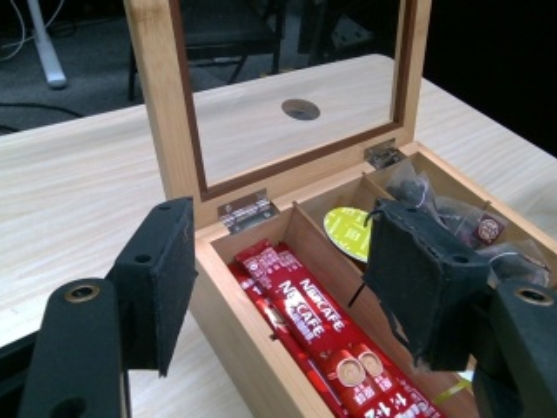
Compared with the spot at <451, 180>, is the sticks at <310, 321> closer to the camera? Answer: Yep
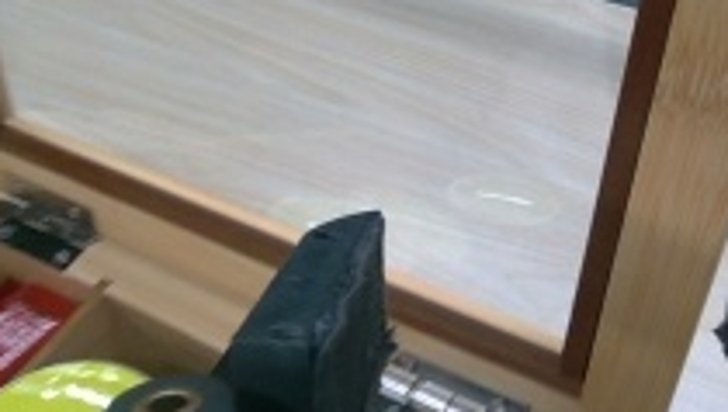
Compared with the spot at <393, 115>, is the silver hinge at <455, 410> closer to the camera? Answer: Yep
